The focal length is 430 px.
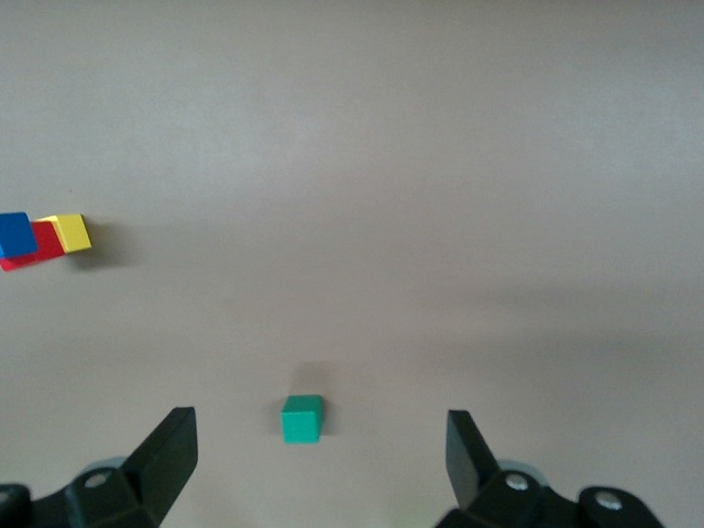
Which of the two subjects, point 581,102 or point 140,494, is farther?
point 581,102

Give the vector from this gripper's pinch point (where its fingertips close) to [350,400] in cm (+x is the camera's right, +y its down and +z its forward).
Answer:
(0.4, 14.1, 46.7)

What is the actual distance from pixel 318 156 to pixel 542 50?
1.022 feet

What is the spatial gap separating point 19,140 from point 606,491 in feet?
2.48

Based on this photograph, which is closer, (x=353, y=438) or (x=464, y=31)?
(x=464, y=31)

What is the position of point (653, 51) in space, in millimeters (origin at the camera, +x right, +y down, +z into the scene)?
(368, -264, 518)

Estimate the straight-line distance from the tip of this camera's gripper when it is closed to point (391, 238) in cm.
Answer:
43.4

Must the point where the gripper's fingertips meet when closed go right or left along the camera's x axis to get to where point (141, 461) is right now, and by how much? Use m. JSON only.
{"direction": "left", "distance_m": 0.047}

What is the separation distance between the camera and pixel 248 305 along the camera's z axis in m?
0.61

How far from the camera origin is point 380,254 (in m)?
0.59

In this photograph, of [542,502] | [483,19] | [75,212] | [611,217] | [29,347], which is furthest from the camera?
[29,347]

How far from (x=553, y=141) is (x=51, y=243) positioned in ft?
2.17

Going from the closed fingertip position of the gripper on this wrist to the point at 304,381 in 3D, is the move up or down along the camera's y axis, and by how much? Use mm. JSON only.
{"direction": "down", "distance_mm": 111}

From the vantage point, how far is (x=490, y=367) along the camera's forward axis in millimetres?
608

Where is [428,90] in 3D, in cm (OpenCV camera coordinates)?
(9.4, -22.4, 54.3)

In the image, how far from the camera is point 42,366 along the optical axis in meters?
0.65

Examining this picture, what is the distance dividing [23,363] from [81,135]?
366mm

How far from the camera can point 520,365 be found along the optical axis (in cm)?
60.5

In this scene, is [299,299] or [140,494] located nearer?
[140,494]

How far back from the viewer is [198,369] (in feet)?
2.09

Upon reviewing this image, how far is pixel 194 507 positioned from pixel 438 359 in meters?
0.47

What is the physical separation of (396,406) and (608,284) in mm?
342

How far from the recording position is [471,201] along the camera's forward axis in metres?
0.57

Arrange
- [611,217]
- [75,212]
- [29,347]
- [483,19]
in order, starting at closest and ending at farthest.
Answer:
[483,19] < [611,217] < [75,212] < [29,347]

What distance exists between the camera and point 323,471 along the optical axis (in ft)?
2.15

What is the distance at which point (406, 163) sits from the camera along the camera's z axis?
56.2 cm

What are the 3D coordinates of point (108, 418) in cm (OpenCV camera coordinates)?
(-38.7, 24.0, 66.3)
